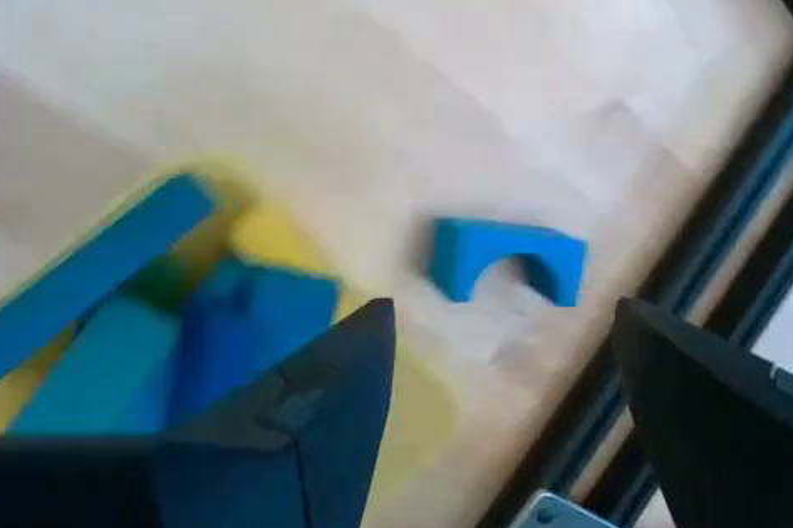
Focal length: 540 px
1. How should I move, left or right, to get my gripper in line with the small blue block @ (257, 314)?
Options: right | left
left
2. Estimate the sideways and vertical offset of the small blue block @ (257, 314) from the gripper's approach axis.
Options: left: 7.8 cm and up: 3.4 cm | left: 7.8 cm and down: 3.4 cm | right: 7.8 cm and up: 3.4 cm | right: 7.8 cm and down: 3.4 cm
left: 7.8 cm and down: 3.4 cm
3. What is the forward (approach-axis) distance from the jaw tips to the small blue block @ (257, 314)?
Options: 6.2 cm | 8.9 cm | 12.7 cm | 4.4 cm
6.2 cm
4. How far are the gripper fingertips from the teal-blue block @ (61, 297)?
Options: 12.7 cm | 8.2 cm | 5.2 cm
12.7 cm
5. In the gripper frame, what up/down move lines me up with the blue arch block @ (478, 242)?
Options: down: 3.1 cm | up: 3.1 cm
down: 3.1 cm
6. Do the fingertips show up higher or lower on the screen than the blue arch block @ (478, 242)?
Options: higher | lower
lower
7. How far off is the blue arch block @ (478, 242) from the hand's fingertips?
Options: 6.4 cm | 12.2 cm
12.2 cm
